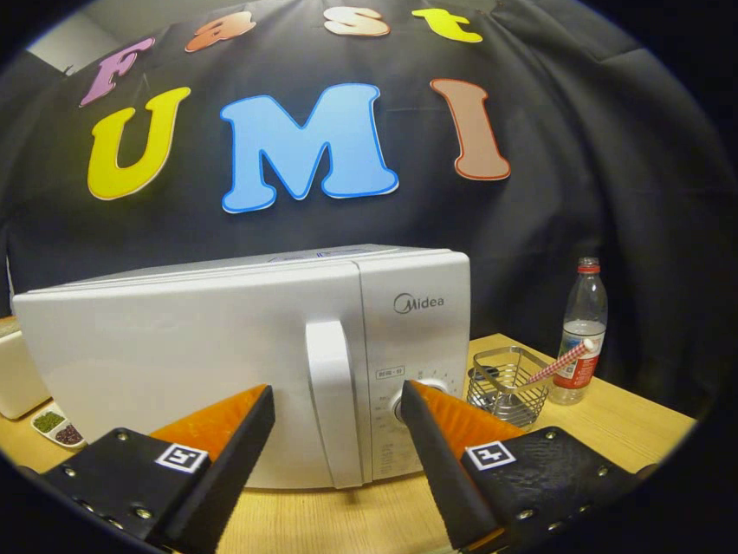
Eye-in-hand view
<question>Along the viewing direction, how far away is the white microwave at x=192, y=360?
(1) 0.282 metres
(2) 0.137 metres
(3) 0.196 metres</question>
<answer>2</answer>
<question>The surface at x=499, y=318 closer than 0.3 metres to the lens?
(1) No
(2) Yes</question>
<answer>1</answer>
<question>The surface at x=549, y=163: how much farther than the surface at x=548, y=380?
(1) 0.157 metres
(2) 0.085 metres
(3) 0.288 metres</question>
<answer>3</answer>
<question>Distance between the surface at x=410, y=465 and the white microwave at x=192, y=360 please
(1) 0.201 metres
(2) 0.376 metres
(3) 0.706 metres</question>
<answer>1</answer>
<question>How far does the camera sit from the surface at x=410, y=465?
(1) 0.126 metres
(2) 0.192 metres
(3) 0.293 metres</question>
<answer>2</answer>
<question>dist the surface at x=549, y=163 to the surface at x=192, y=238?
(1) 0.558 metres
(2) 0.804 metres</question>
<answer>2</answer>
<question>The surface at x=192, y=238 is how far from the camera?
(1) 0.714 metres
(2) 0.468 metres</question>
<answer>2</answer>
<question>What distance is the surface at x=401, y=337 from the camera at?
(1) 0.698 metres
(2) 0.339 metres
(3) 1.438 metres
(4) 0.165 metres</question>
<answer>4</answer>
